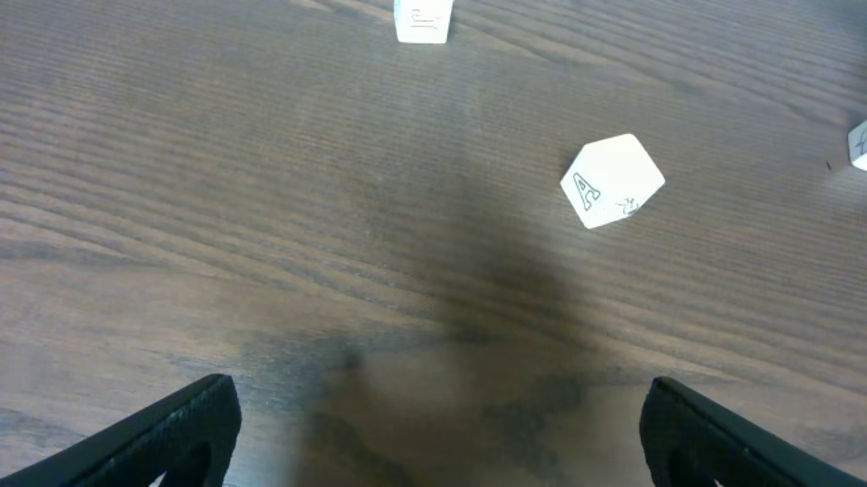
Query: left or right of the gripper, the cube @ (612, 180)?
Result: right
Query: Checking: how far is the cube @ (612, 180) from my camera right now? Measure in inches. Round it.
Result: 8 inches
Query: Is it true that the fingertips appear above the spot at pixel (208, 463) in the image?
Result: yes
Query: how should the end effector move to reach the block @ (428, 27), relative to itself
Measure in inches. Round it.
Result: left by 0 inches; up by 3 inches; forward by 8 inches
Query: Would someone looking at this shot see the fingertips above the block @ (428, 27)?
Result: no
